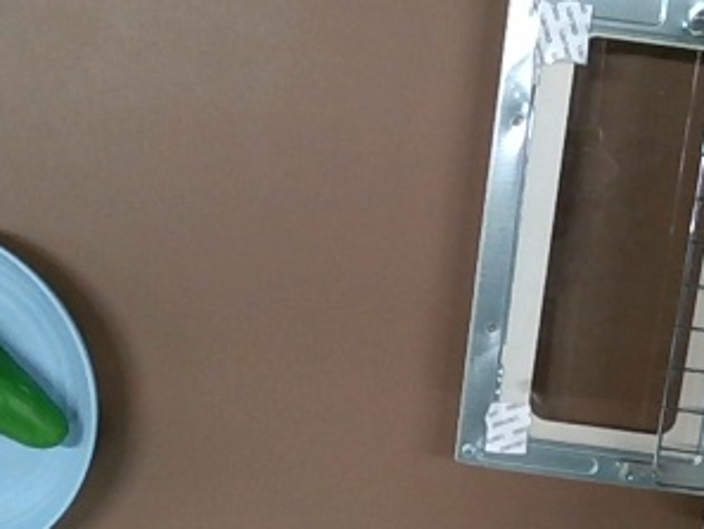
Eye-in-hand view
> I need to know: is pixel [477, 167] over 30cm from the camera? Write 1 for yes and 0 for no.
1
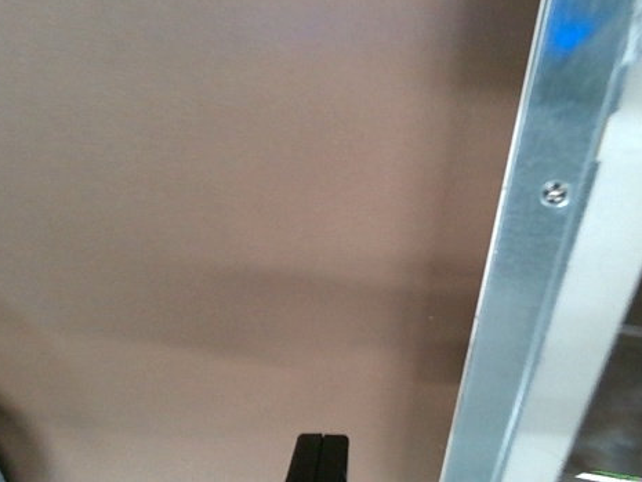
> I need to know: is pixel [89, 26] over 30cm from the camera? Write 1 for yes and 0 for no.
0
